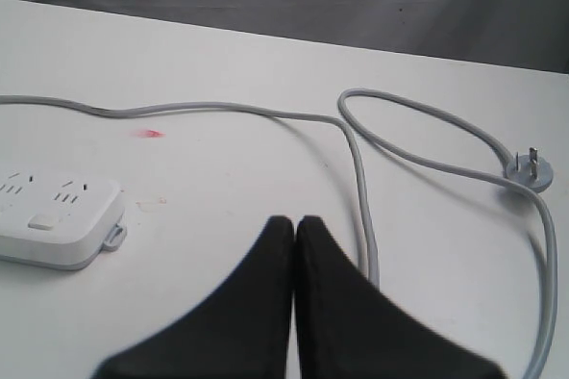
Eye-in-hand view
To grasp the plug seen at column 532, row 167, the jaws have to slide right.
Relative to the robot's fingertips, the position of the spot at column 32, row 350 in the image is lower.
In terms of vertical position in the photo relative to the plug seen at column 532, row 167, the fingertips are further down.
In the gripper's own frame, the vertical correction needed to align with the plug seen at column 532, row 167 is 0.095m down.
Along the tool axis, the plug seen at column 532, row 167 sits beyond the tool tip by 0.283m.
